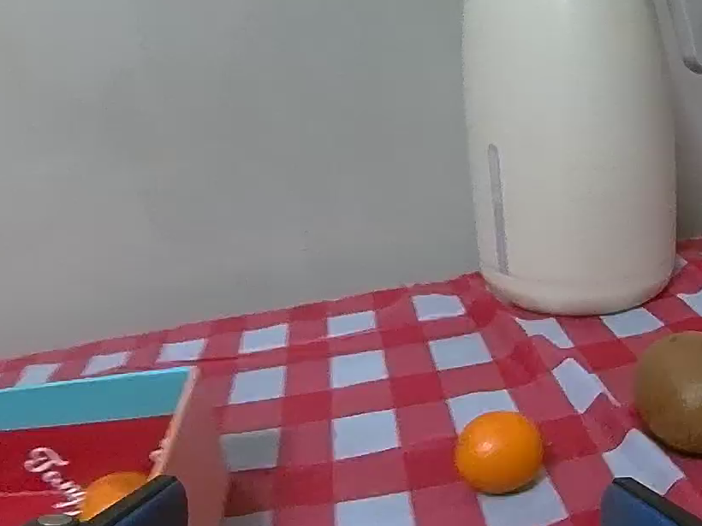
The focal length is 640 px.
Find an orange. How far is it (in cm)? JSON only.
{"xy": [497, 457], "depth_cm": 22.5}
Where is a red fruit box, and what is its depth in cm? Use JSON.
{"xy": [26, 446], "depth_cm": 25.2}
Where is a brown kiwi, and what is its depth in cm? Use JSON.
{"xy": [697, 387], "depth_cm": 22.2}
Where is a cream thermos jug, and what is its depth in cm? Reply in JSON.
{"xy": [564, 63], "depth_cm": 29.5}
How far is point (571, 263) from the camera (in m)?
0.34
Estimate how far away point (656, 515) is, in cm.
11.2
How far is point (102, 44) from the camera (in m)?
0.39
